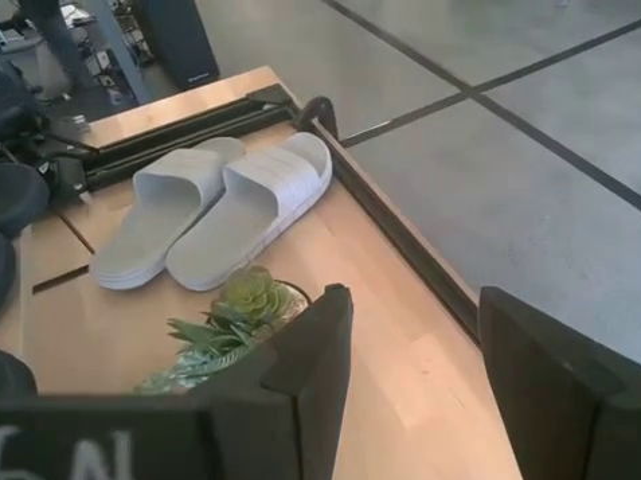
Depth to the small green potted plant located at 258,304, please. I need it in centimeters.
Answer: Somewhere near 38.2 centimeters.
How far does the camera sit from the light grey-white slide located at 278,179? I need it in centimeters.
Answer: Looks like 52.0 centimeters.
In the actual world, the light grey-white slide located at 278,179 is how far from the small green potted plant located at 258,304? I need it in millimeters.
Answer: My estimate is 189 millimeters.
